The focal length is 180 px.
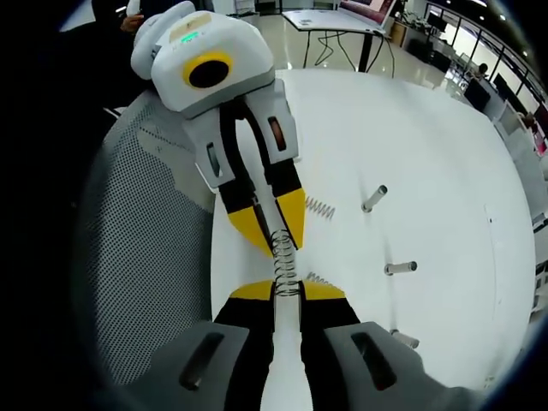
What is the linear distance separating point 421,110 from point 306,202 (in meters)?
0.44

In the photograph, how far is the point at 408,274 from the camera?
0.643 ft

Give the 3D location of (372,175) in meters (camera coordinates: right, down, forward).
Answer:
(0.146, -0.045, 0.262)

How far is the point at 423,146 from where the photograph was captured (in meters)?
0.28

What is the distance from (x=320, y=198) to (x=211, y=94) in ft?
0.65

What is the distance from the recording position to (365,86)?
372 mm

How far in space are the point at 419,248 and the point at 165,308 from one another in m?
0.36

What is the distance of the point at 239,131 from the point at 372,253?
0.30 meters

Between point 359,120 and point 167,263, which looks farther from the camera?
point 359,120

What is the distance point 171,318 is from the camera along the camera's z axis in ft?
0.54

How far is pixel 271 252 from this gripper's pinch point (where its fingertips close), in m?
0.03

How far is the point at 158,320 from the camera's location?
0.14m

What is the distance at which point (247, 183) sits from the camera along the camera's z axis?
0.446ft

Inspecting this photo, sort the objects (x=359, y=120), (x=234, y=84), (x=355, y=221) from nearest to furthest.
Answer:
(x=234, y=84), (x=355, y=221), (x=359, y=120)

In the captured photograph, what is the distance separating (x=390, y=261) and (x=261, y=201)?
0.662 feet

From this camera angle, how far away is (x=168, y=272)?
18.6 centimetres

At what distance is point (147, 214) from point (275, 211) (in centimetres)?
17.0

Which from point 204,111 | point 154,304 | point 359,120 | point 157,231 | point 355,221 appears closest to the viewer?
point 204,111

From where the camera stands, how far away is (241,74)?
0.278ft

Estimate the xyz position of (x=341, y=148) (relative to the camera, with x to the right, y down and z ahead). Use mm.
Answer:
(101, -92, 286)

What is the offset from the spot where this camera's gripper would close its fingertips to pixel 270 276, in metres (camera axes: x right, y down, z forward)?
(-0.018, 0.029, 0.088)

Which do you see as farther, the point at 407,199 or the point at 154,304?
the point at 407,199

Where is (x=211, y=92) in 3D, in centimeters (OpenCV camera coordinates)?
(-4.3, -6.8, 9.2)

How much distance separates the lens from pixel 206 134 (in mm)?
121

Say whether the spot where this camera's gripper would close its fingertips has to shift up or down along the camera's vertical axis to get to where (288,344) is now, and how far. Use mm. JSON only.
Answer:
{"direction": "down", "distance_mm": 114}

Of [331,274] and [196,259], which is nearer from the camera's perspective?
[331,274]

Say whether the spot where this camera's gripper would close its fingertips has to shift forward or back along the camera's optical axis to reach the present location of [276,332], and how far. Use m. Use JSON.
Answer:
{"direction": "forward", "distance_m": 0.057}
